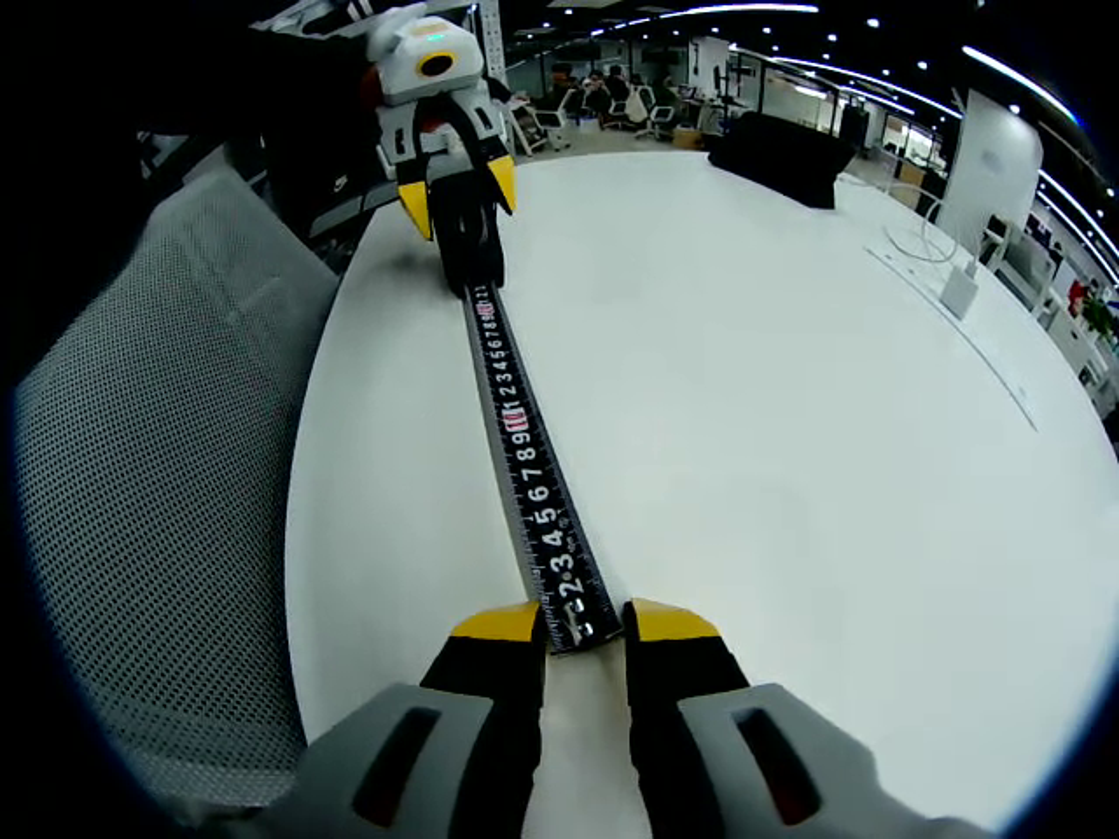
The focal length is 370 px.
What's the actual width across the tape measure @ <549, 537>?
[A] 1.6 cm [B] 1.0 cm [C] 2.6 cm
C

